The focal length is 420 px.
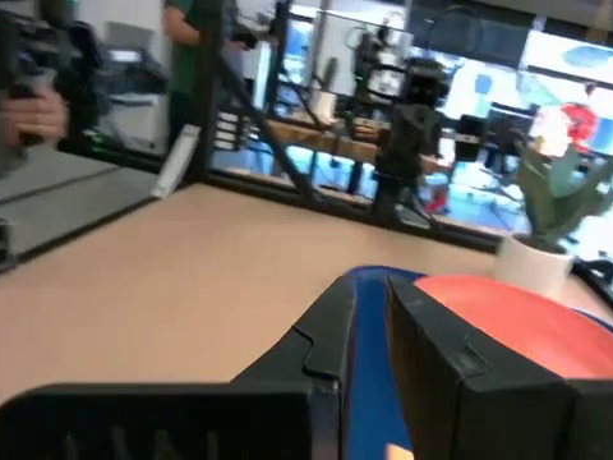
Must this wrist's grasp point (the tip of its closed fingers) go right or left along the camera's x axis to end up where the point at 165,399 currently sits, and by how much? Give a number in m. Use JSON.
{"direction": "left", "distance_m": 0.031}

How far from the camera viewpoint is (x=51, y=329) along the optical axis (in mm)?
351

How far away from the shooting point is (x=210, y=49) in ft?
2.307

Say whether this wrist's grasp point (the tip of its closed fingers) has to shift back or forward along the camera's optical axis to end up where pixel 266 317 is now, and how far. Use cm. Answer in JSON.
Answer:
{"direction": "forward", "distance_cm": 30.1}

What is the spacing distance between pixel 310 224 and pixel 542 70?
14.424ft

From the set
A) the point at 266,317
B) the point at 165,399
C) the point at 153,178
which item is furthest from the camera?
the point at 153,178

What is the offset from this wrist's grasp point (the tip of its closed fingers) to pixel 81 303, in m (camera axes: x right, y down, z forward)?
(-0.220, 0.048, 0.279)

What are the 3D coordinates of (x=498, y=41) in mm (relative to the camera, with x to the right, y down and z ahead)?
(1935, -1897, 3999)

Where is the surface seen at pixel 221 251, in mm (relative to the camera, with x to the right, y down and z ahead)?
(-104, 26, 527)

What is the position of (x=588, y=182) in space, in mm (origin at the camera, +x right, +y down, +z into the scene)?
(366, -62, 508)

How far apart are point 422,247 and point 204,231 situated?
0.345 m

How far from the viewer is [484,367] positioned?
61mm

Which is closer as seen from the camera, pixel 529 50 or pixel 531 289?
pixel 531 289

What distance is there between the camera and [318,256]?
1.839 feet

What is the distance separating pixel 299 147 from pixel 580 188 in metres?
1.236

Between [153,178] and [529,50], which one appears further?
[529,50]

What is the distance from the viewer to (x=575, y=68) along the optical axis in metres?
3.907

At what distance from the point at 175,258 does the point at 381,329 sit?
246 millimetres

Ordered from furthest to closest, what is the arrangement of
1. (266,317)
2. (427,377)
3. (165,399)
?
(266,317) > (427,377) > (165,399)

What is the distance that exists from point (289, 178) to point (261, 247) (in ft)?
0.806

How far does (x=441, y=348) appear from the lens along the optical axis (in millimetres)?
67

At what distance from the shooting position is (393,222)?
0.731 m

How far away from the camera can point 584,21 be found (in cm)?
376.6

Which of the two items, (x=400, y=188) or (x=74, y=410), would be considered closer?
(x=74, y=410)

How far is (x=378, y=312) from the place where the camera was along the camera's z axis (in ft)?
1.403

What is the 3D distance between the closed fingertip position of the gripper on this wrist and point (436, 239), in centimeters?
65.5

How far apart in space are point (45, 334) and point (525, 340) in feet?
1.548
